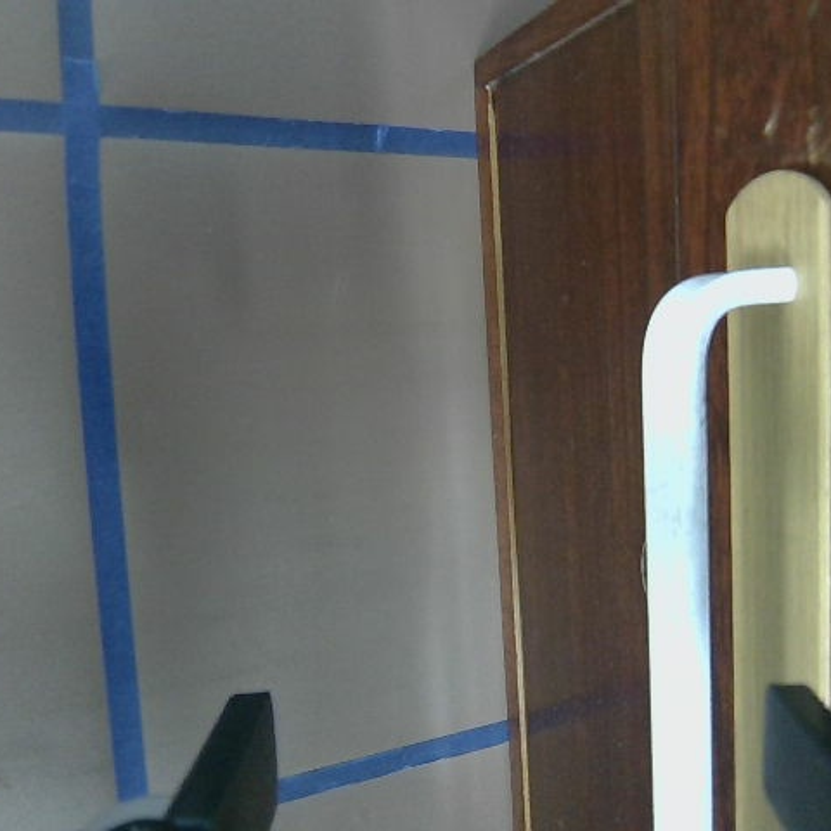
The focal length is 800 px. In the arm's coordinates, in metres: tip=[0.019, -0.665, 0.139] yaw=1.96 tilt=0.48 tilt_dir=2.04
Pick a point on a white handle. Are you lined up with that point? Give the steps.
White handle: at (691, 310)
Spot straight below the gripper: (297, 551)
Error right in the image ≈ 0.041 m
Error up in the image ≈ 0.078 m
Image right, in the arm's axes = (cos(yaw), sin(yaw)) = (cos(1.96), sin(1.96)) = (-0.379, 0.925)
Image up, in the arm's axes = (-sin(yaw), cos(yaw)) = (-0.925, -0.379)
Move = error right × image right + error up × image up = 0.041 × (-0.379, 0.925) + 0.078 × (-0.925, -0.379) = (-0.088, 0.008) m
New position = tip + move = (0.019, -0.665) + (-0.088, 0.008) = (-0.069, -0.657) m
Length of the move = √((-0.088)² + 0.008²) = 0.088 m
Lined up (within 0.02 m)? 0.088 ≥ 0.02, so no
